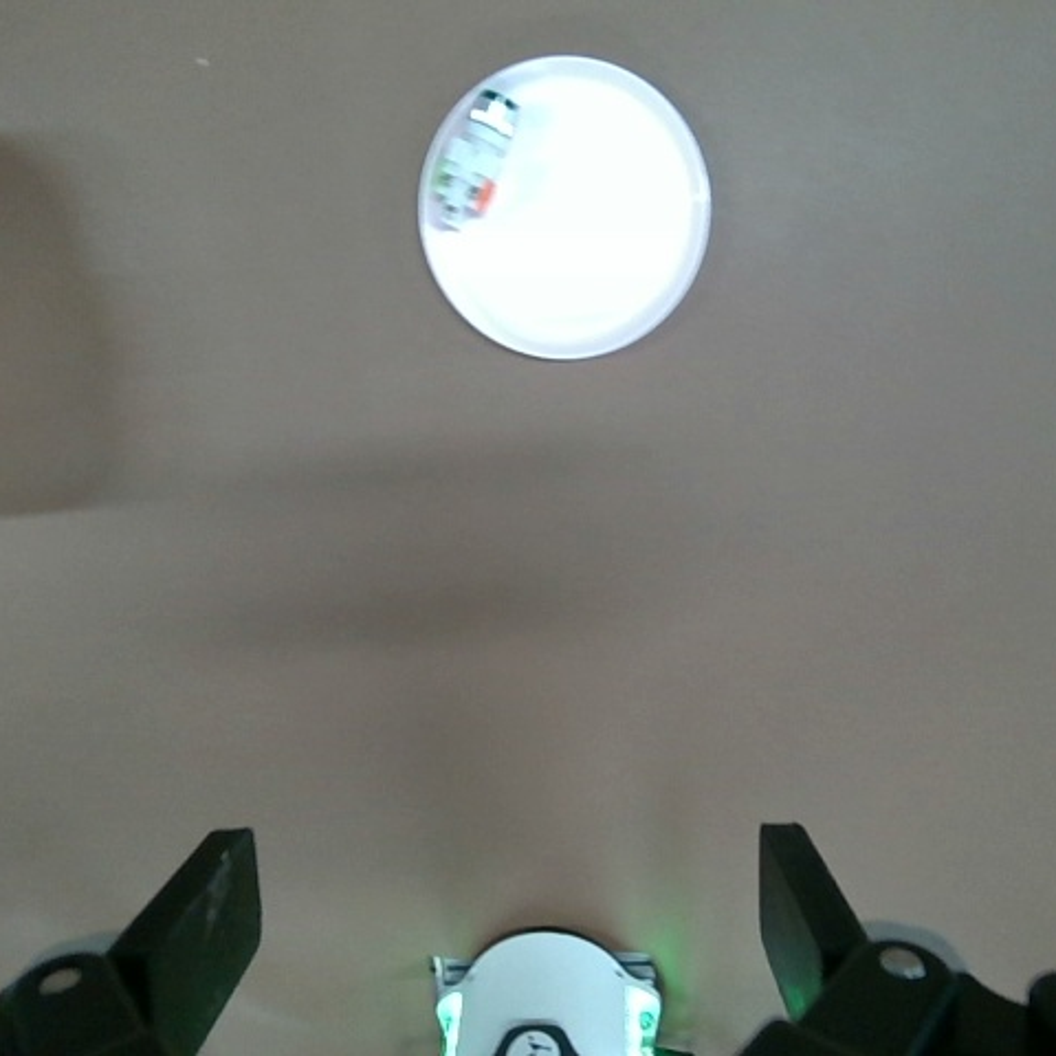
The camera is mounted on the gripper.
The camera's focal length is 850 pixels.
How about the pale round plate, does it exceed 40 cm across?
No.

